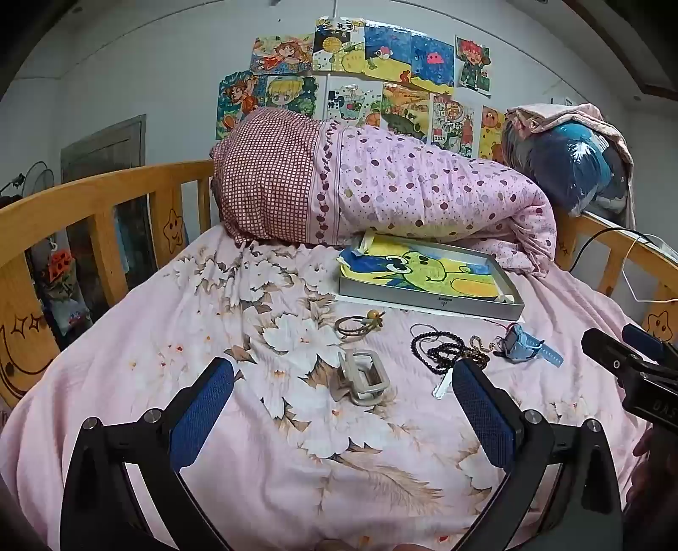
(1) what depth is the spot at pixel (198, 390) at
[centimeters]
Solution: 7.9
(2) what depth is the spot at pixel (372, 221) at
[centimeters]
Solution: 57.4
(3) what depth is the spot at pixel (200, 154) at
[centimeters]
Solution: 106.5
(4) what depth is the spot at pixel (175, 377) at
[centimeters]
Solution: 22.9
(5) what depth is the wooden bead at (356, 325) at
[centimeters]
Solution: 36.7
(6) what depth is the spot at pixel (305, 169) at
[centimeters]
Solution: 55.2
